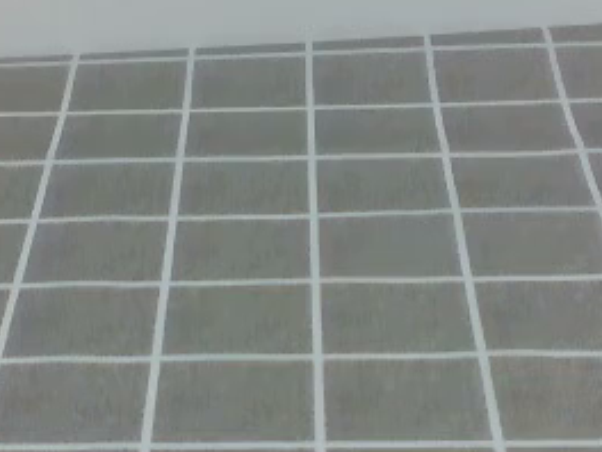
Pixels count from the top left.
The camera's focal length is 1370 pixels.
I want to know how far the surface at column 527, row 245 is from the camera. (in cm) 47.4 centimeters from the camera.
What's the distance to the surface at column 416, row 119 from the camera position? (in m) Roughly 0.541 meters from the viewpoint.
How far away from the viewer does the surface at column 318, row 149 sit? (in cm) 52.7 centimeters or so.
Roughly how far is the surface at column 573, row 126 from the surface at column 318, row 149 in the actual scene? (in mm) The distance is about 99 millimeters.
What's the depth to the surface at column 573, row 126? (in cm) Looks like 54.2 centimeters.
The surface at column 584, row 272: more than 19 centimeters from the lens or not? yes
